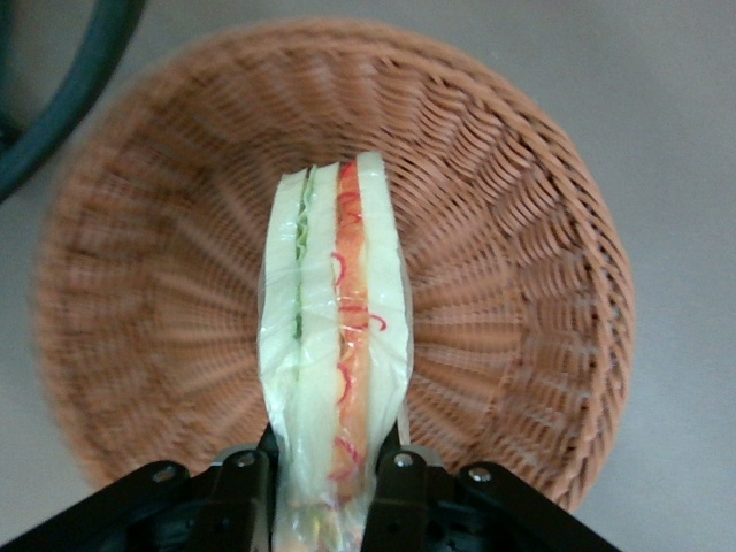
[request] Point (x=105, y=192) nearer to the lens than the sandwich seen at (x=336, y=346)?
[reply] No
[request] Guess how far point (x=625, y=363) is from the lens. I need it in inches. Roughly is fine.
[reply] Around 8 in
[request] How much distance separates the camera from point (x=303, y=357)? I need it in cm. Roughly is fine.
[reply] Around 13 cm
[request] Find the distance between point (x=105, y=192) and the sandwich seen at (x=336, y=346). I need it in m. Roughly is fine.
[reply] Around 0.17 m
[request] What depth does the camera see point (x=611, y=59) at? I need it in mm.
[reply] Around 237 mm
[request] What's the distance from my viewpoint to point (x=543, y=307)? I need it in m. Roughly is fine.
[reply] Around 0.23 m
